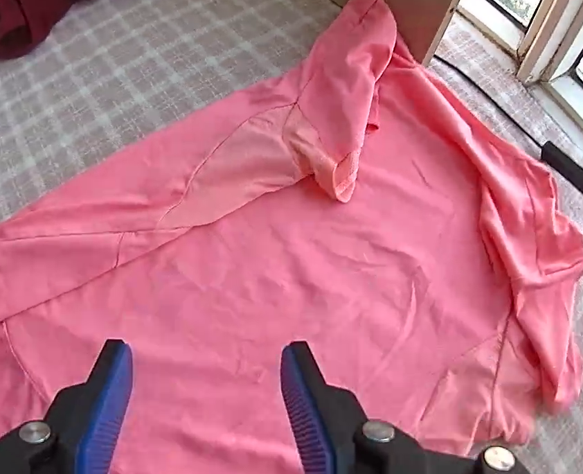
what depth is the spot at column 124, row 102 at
0.349 m
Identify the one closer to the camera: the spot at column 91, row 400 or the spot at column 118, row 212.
the spot at column 91, row 400
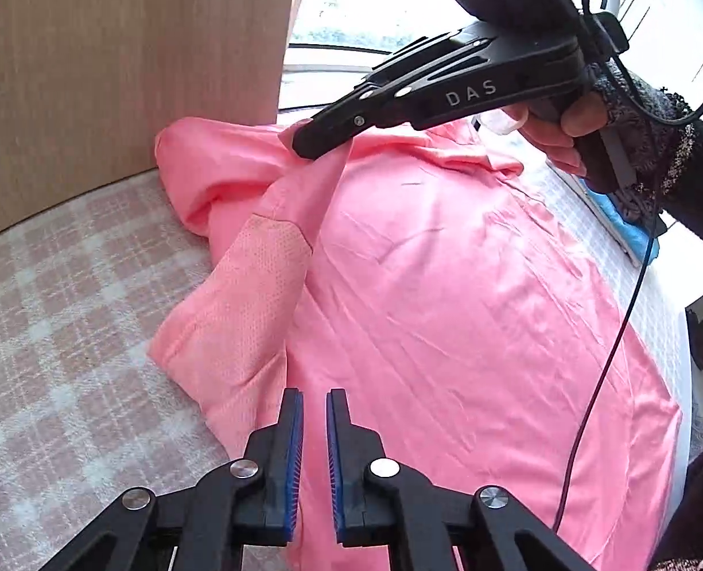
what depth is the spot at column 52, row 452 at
0.107 m
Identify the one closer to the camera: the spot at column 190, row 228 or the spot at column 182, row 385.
the spot at column 182, row 385
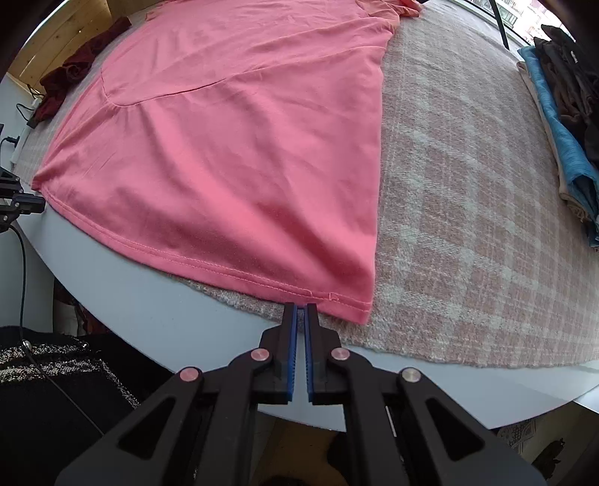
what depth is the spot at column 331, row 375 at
0.073 m
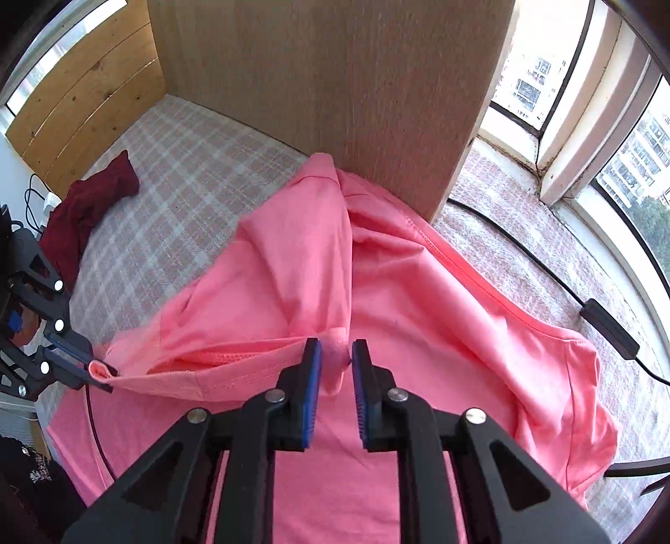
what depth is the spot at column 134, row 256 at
0.192 m
